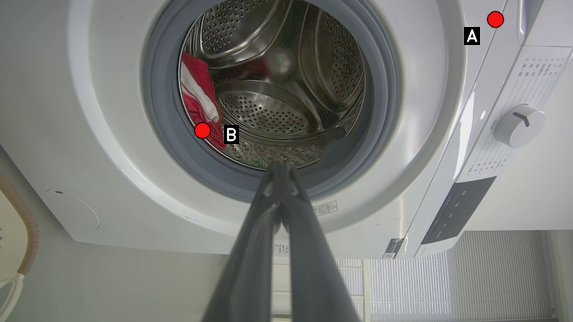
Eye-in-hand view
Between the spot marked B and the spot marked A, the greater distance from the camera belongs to the spot marked B.
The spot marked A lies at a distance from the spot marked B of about 17.9 inches.
